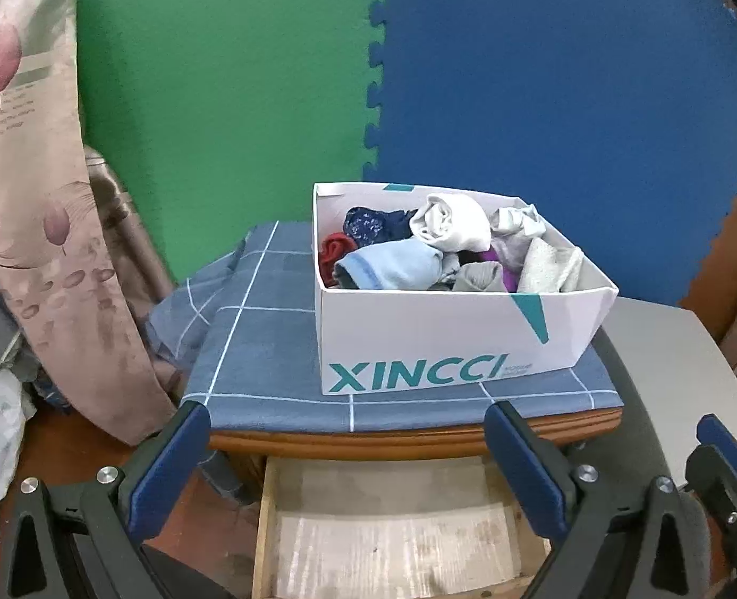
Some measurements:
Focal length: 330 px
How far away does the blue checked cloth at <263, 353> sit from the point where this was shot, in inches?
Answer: about 12.2 in
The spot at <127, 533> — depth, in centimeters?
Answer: about 4.2 cm
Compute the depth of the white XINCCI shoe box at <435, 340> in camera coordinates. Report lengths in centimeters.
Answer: about 25.5 cm
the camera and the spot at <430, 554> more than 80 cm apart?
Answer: nope
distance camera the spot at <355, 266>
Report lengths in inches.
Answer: about 11.0 in
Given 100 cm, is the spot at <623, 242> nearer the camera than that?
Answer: yep
